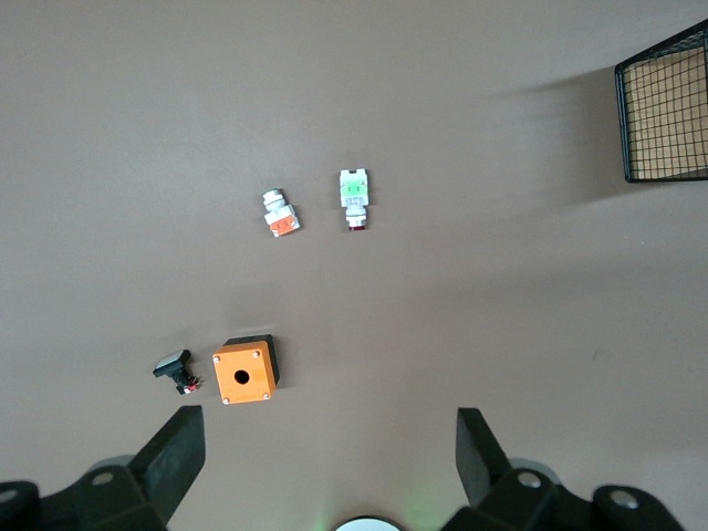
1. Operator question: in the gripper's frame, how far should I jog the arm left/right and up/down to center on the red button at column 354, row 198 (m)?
0.006 m to the right, then 0.122 m up.
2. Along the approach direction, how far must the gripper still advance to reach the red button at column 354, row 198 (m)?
Approximately 0.425 m.
